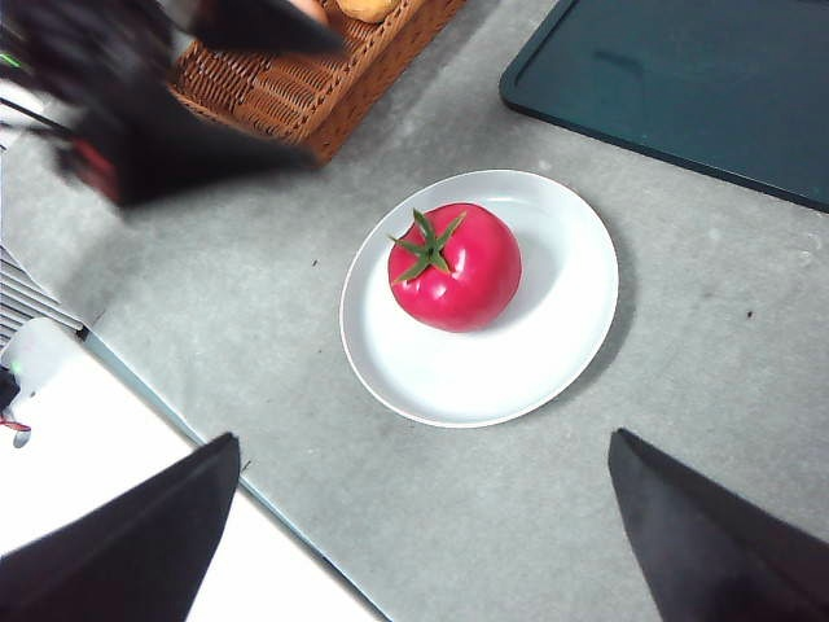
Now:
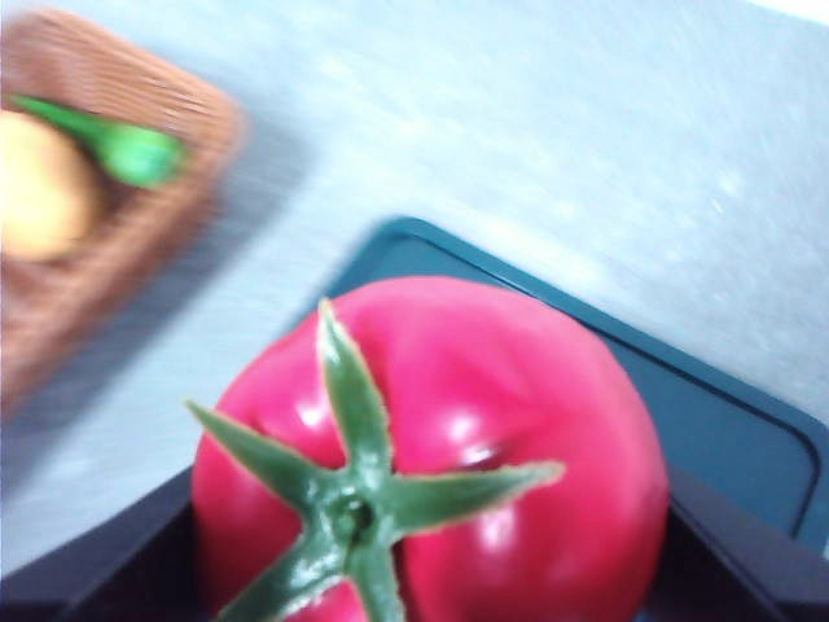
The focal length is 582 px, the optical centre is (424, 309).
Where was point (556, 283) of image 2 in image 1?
out of view
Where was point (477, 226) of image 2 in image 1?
out of view
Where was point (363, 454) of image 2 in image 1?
out of view
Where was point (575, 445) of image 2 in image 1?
moved
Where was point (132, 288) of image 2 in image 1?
[430, 33]
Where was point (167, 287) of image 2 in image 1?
[450, 33]
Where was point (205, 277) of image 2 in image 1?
[473, 24]
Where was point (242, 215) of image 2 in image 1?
out of view
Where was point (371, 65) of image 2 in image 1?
out of view
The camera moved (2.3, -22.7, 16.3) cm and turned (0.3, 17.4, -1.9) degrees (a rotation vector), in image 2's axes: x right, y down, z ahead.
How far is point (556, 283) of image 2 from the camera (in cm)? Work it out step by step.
Same point in image 1: out of view, so can't triangulate
Estimated depth ≈ 32.3 cm
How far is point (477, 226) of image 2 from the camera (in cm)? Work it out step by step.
Same point in image 1: out of view, so can't triangulate
Estimated depth ≈ 34.2 cm
